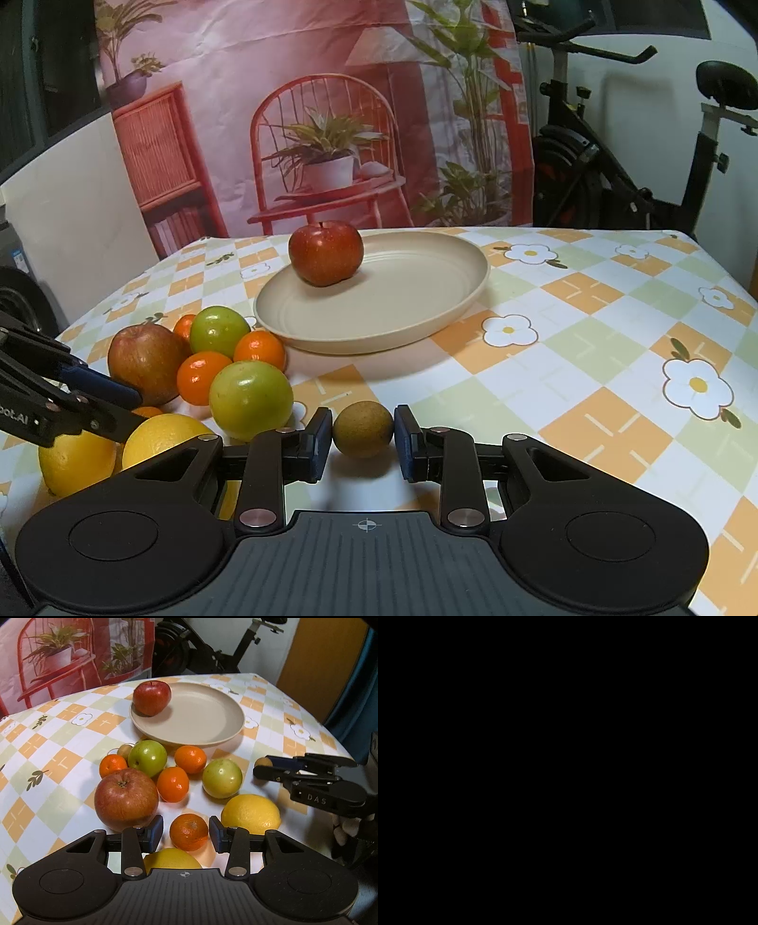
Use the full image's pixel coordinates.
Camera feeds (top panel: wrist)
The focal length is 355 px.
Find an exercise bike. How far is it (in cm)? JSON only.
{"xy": [570, 174], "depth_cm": 98.0}
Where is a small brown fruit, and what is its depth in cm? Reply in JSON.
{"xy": [362, 429], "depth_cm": 13.6}
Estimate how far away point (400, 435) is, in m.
0.120
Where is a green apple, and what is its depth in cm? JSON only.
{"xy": [251, 399], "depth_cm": 17.4}
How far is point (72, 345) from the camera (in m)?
0.371
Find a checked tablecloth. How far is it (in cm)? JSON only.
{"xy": [593, 332], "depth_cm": 21.0}
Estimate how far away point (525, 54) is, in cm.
88.9
